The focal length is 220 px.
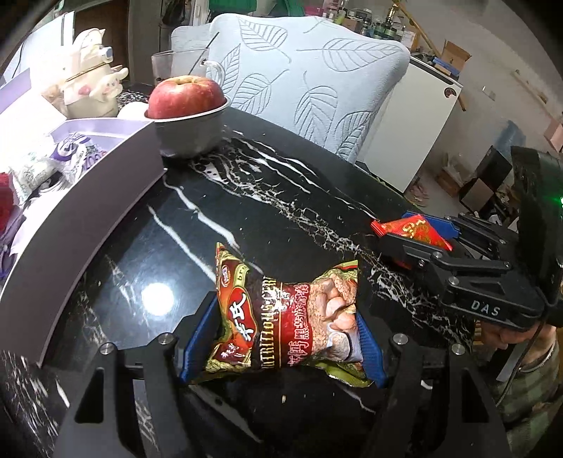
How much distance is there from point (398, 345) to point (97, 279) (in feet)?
0.607

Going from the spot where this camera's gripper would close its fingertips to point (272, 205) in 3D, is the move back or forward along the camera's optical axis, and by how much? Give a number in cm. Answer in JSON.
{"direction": "forward", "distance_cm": 4.9}

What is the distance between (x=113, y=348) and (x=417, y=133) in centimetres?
156.7

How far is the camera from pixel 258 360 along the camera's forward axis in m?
0.079

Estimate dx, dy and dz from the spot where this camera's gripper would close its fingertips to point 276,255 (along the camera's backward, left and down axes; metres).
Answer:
(-0.021, 0.003, -0.023)

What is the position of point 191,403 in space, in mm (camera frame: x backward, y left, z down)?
(-85, 48, 90)

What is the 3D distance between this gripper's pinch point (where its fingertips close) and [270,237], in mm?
47

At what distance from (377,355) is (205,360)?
7.1cm

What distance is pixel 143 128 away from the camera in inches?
5.27

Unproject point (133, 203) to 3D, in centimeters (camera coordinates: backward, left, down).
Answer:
(-15.5, 12.8, -3.0)

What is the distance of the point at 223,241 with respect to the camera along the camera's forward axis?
15.2 cm

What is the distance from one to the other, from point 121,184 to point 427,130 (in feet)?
4.997

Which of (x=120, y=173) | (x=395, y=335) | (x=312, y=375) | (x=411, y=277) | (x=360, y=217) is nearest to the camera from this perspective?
(x=395, y=335)

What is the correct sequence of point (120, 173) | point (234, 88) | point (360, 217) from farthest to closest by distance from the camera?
point (234, 88)
point (360, 217)
point (120, 173)

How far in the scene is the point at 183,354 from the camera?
0.219 ft

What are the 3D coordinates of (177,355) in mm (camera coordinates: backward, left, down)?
(-66, 39, 44)

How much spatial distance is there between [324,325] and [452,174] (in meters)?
2.410

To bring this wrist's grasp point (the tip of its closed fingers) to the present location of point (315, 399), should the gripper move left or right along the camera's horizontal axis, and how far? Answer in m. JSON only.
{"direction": "right", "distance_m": 0.020}

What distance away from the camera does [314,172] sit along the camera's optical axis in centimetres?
21.9

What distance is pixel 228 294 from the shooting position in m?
0.089

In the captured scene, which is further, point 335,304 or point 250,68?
point 250,68

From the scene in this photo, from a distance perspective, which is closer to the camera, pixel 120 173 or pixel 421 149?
pixel 120 173

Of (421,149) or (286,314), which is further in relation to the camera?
(421,149)

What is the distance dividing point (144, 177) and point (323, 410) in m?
0.221

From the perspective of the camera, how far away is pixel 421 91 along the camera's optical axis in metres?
0.872

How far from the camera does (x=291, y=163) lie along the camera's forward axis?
22.2 centimetres

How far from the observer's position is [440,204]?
5.079ft
